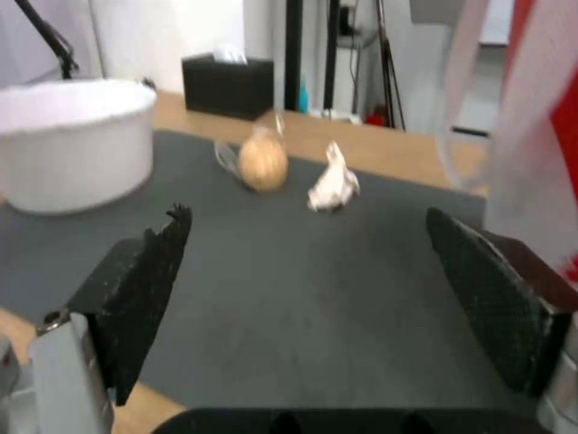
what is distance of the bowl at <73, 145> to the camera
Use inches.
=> 13.7 inches
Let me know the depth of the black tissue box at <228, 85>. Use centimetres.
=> 70.3 centimetres
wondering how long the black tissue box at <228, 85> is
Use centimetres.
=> 22.8 centimetres
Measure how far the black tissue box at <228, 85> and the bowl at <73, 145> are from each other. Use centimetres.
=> 41.0 centimetres
